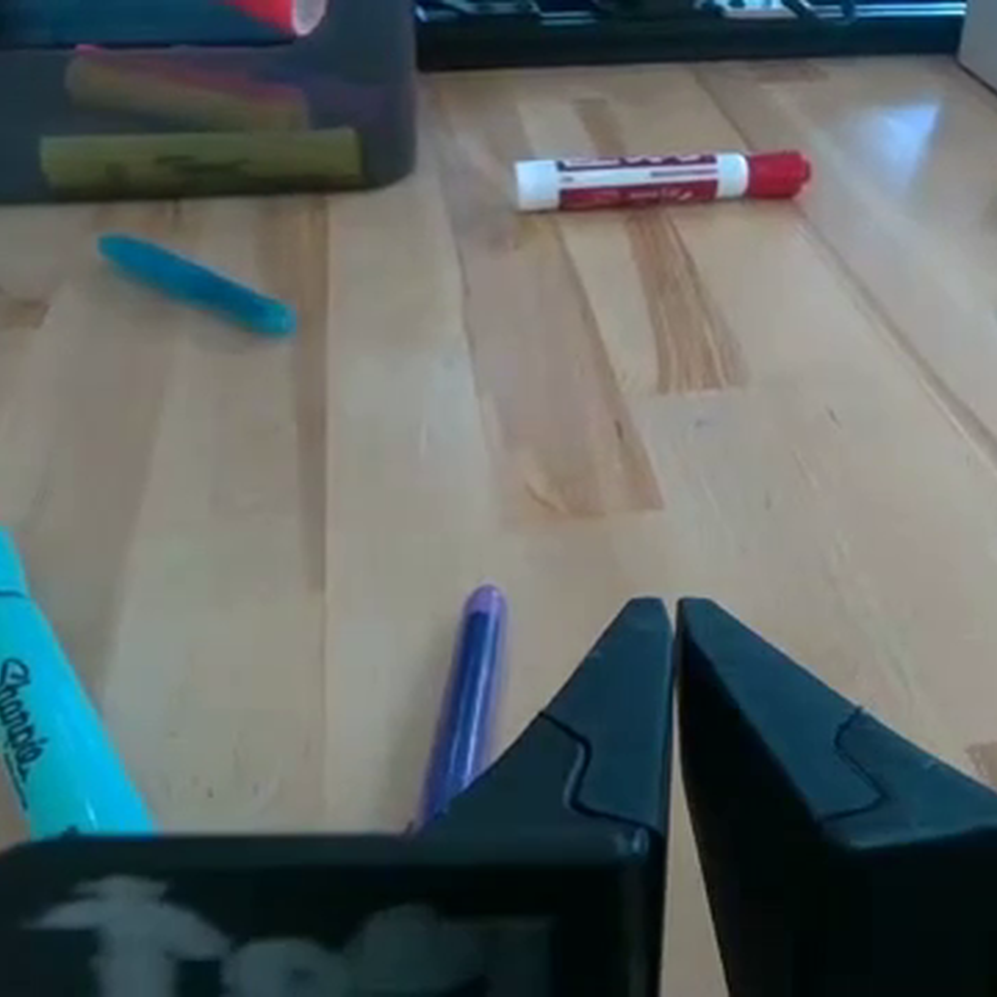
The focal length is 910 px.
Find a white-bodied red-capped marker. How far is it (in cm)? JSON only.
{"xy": [571, 184], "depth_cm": 34.7}
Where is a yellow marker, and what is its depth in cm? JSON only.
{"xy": [184, 164], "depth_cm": 34.1}
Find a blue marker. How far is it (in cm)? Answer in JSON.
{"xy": [56, 751], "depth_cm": 16.4}
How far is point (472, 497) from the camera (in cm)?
24.0
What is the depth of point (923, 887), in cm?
4.7
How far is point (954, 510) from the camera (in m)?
0.242
